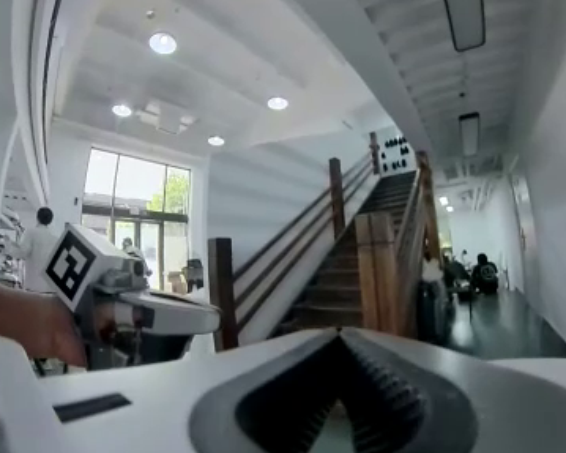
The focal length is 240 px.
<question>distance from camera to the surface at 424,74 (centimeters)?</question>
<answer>I'd say 163.3 cm.</answer>
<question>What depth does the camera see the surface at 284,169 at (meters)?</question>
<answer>Roughly 2.913 m from the viewpoint.</answer>
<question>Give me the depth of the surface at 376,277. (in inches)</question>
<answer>41.8 in from the camera.</answer>
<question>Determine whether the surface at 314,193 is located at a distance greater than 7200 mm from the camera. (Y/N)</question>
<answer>N</answer>
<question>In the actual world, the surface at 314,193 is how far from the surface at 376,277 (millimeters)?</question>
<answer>Close to 2330 mm.</answer>
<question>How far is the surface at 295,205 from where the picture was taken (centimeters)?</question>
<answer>Looks like 294.7 cm.</answer>
